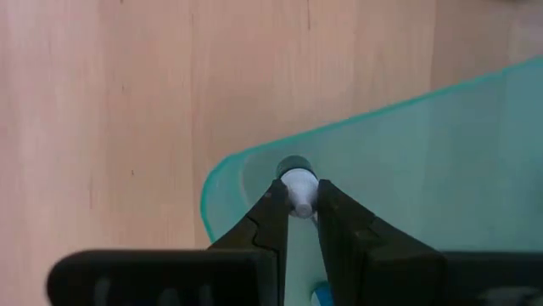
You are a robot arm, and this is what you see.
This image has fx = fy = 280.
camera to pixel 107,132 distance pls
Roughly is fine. 0.15 metres.
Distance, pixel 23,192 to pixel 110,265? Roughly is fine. 0.17 metres.
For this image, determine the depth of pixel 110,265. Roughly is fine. 0.03 metres.
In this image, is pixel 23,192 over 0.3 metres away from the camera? No.
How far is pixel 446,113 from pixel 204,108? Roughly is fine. 0.15 metres.
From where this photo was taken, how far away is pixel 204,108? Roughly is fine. 0.16 metres.
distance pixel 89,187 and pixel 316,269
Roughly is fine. 0.14 metres.
